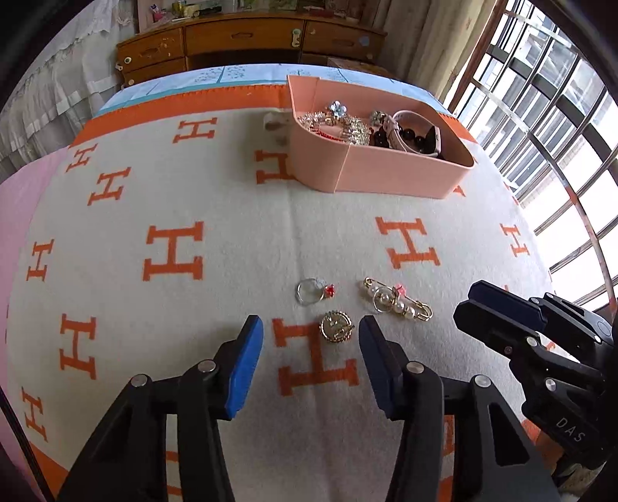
How far away from the viewer does the surface at 216,83 sit? No need to be exact. Answer in a sentence.
Answer: The camera is 10 inches from the surface at 216,83.
If I'm looking through this camera, how far away is the surface at 168,112? No need to be exact. Answer in a sentence.
Answer: I'd estimate 9 inches.
What depth does the camera see the surface at 272,458 at? No need to be exact. Answer in a sentence.
Answer: It's 4 inches away.
